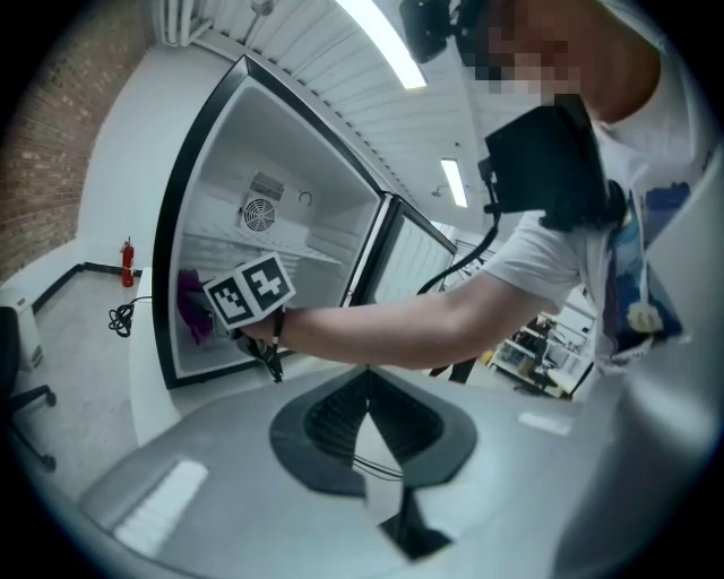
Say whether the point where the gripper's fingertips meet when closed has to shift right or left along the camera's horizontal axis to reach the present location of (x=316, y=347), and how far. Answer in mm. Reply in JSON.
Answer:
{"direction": "left", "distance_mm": 69}

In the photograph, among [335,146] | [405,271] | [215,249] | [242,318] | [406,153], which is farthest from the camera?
[406,153]

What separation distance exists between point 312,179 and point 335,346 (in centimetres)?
38.5

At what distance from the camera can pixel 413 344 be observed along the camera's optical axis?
0.194 metres

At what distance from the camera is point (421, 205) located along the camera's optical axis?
402.1 centimetres

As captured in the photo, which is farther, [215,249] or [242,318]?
[215,249]

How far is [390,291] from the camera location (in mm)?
475

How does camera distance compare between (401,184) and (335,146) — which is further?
(401,184)

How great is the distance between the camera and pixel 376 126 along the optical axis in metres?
1.847

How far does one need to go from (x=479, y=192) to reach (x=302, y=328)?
3324 mm

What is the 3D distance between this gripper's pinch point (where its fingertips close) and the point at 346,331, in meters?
0.103

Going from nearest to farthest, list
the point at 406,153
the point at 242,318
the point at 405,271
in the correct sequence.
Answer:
the point at 242,318 < the point at 405,271 < the point at 406,153

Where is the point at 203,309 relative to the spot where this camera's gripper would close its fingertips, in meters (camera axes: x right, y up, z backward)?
(-0.245, 0.017, -0.090)

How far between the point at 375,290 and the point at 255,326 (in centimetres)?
28.2

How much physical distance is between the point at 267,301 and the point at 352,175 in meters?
0.270

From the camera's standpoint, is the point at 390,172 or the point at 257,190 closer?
the point at 257,190

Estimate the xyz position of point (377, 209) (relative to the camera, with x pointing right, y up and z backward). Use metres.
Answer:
(0.035, 0.179, -0.388)

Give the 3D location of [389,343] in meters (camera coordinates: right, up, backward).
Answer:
(0.033, -0.071, -0.199)

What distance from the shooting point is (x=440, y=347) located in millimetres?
190

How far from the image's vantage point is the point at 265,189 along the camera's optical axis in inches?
13.44

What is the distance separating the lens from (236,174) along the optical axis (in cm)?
27.8

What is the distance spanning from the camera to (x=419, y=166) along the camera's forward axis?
246.5cm

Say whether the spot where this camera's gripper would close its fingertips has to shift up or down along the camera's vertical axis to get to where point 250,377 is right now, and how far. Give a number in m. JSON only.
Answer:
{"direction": "down", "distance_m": 0.122}

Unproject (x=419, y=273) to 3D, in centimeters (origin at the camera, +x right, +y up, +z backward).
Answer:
(17.9, 3.7, -52.5)

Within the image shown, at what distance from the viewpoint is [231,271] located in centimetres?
15.2

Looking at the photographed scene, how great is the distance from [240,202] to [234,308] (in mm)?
285

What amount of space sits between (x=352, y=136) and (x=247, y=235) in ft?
9.457
